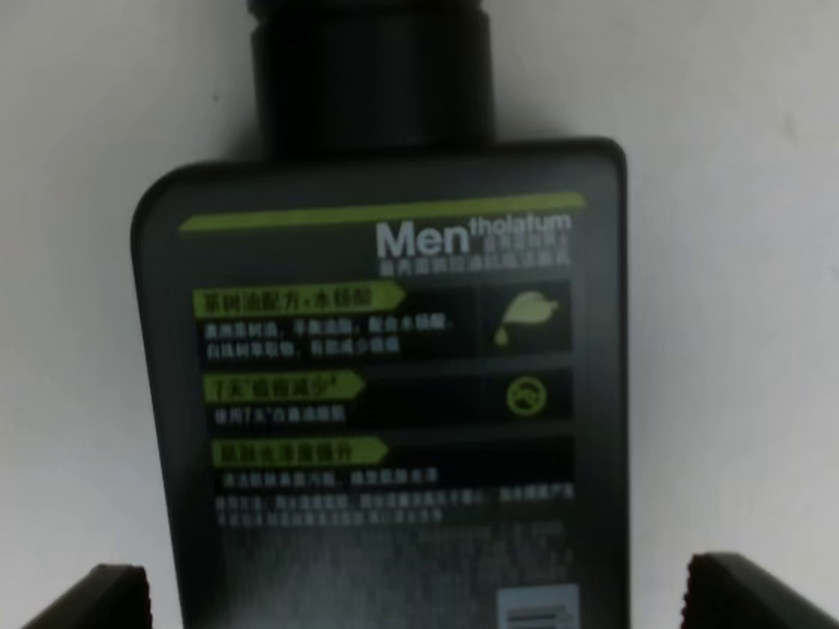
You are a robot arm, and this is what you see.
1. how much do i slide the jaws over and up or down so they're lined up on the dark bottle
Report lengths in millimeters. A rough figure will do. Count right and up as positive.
[-4, +40]
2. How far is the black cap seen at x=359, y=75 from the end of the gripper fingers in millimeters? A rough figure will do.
67
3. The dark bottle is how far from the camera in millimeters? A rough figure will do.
109
